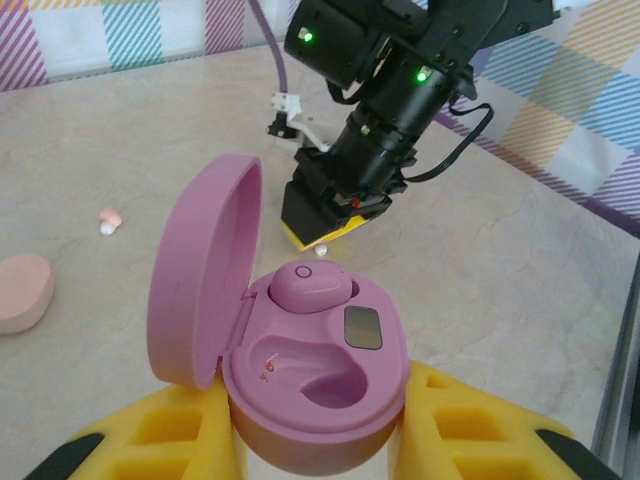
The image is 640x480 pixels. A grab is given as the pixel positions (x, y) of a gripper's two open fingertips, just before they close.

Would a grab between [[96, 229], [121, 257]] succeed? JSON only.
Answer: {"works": false, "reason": "slips"}

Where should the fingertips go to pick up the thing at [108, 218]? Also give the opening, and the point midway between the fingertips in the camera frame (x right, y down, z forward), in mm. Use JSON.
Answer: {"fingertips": [[87, 228], [134, 221]], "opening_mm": 40, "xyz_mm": [-190, -16, 365]}

